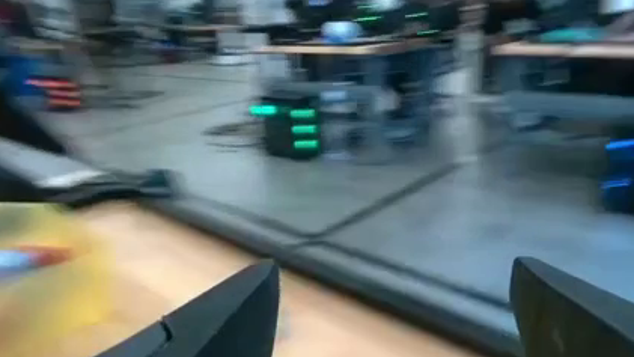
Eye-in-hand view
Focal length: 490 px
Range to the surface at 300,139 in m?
It's roughly 3.56 metres from the lens.
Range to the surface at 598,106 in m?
It's roughly 2.55 metres from the lens.
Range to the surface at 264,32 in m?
It's roughly 3.75 metres from the lens.
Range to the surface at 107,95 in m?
It's roughly 5.24 metres from the lens.
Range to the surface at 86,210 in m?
It's roughly 0.71 metres from the lens.
